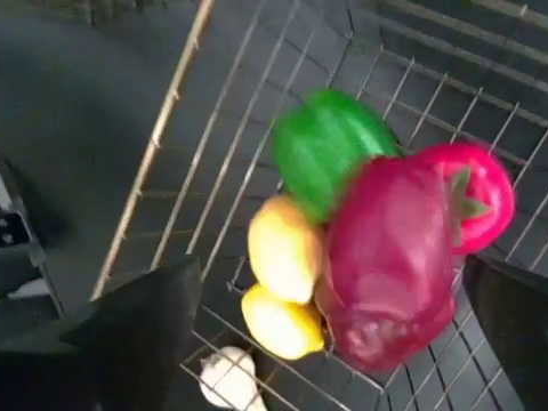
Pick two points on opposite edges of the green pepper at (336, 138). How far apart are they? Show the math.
Physical size ≈ 7.1 cm
Edges: (284, 185), (370, 108)
Size in pixels = √((370 - 284)² + (185 - 108)²) = 115 px
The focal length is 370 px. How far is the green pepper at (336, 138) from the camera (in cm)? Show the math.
Distance from the camera = focal length · physical size / size in pixels = 370 · 7.1 / 115 = 22.8 cm
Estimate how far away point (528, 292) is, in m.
0.08
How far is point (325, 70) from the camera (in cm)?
29.1
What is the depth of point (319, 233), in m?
0.24
